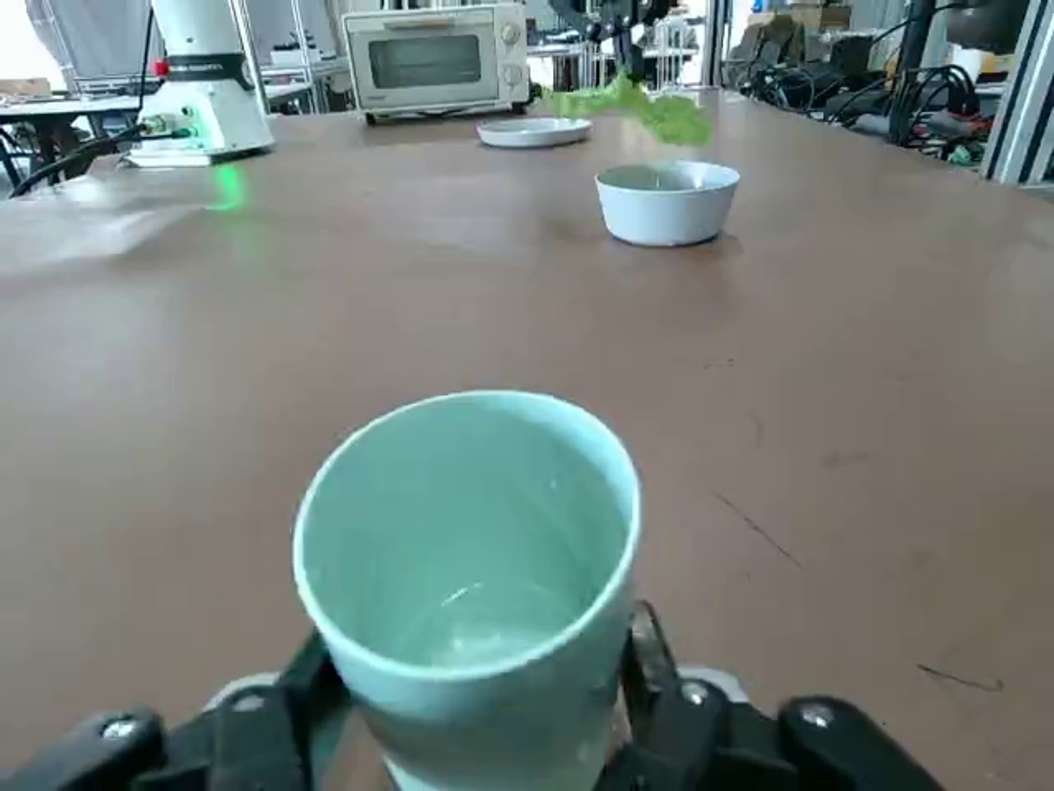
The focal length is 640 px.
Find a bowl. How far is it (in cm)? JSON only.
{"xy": [656, 205], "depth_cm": 49.0}
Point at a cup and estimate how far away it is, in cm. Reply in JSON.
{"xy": [466, 536], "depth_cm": 16.2}
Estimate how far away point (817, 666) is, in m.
0.181
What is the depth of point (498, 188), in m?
0.733
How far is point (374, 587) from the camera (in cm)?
14.6
